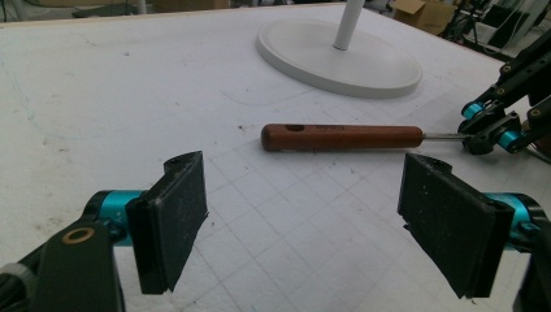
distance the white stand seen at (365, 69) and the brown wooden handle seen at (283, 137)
approximately 0.18 m

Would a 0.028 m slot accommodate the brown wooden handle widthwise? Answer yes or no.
yes

